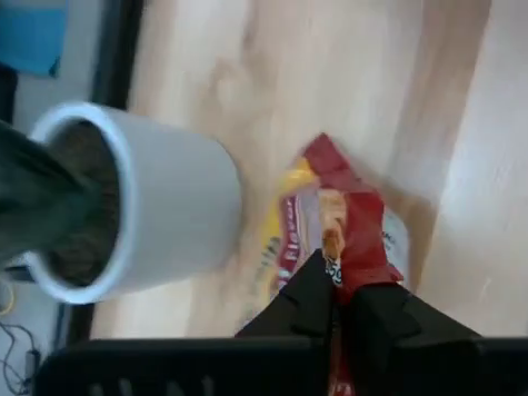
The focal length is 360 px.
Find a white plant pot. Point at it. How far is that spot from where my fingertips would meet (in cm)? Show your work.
Where the fingertips would meet: pixel (333, 266), depth ≈ 11.0 cm
White plant pot: pixel (179, 184), depth ≈ 17.4 cm
Ahead = object depth - fingertip depth = 17.4 - 11.0 = 6.4 cm
Right of the fingertips ≈ -6.8 cm
Down from the fingertips ≈ -2.8 cm
Total distance = √(ahead² + right² + down²) = √(6.4² + (-6.8)² + (-2.8)²) = 9.7 cm
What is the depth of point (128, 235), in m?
0.150
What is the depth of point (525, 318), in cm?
15.2
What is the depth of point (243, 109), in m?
0.230
